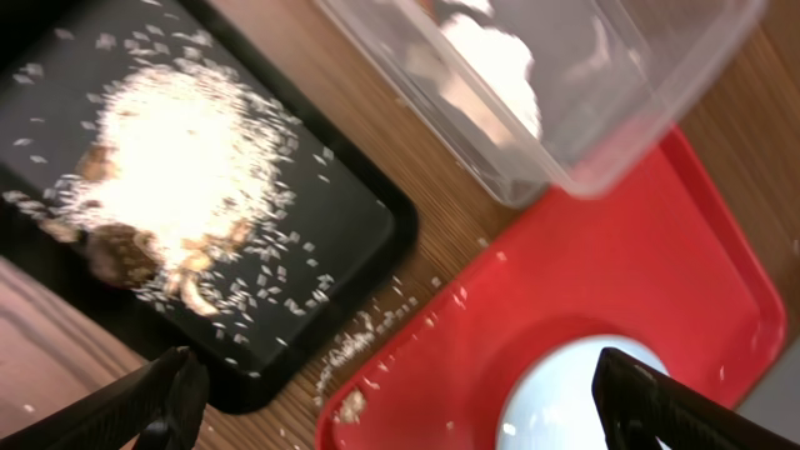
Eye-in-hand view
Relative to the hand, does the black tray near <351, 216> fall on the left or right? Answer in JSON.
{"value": "left"}
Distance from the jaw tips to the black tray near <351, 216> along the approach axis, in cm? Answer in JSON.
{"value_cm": 20.8}
